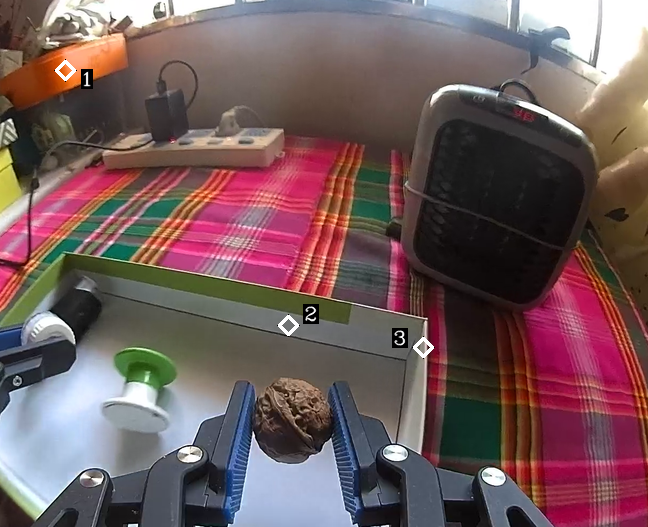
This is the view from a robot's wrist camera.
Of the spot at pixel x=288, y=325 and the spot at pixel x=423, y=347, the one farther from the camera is the spot at pixel x=288, y=325.
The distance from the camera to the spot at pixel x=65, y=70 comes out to 33.3 cm.
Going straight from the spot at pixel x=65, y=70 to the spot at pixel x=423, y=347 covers 59.7 cm.
